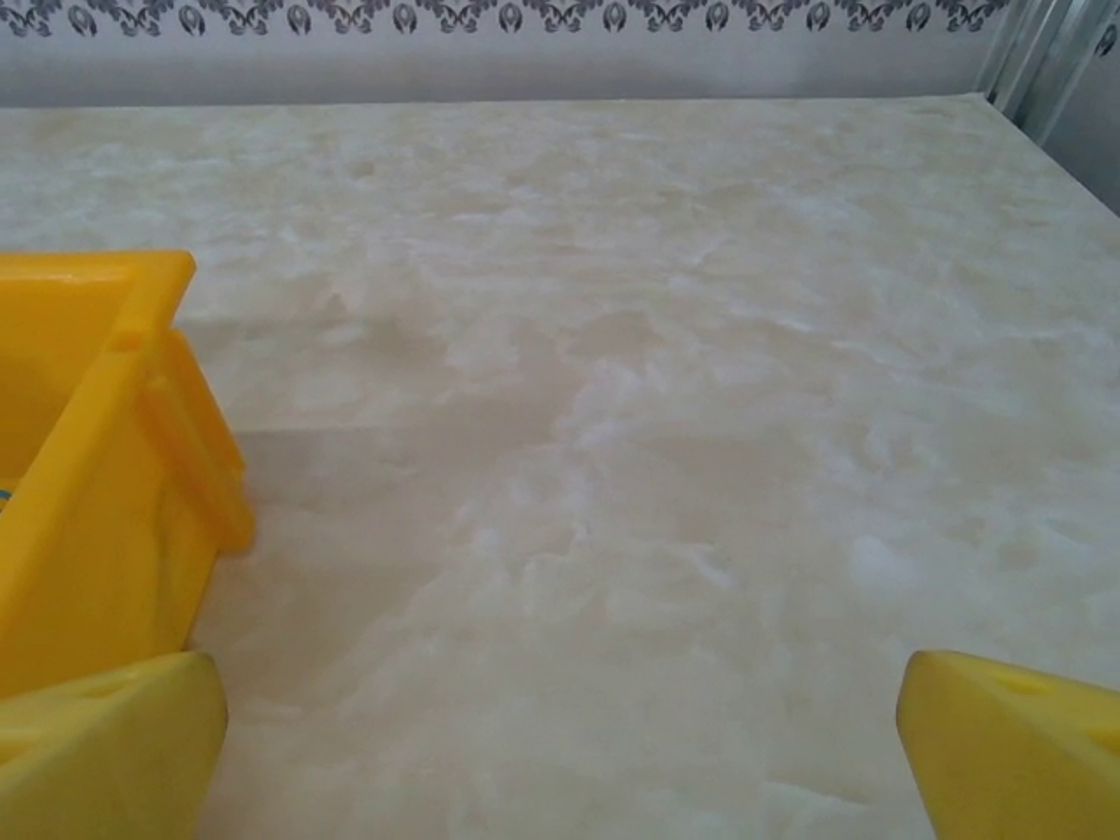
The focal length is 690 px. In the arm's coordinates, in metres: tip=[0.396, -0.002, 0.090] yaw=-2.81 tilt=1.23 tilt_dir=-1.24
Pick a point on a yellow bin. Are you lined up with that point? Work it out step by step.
Yellow bin: at (105, 438)
Where the gripper would land if it went straight down: below the picture
Gap right in the picture ≈ -0.086 m
Gap up in the picture ≈ 0.049 m
Picture right, in the arm's axes = (cos(yaw), sin(yaw)) = (cos(-2.81), sin(-2.81)) = (-0.946, -0.326)
Picture up, in the arm's axes = (-sin(yaw), cos(yaw)) = (0.326, -0.946)
Move = gap right * picture right + gap up * picture up = -0.086 * (-0.946, -0.326) + 0.049 * (0.326, -0.946) = (0.097, -0.018) m
Target = tip + move = (0.396, -0.002) + (0.097, -0.018) = (0.493, -0.020) m
Distance to move = sqrt(0.097^2 + (-0.018)^2) = 0.099 m
Lined up (within 0.02 m)? 0.099 >= 0.02, so no
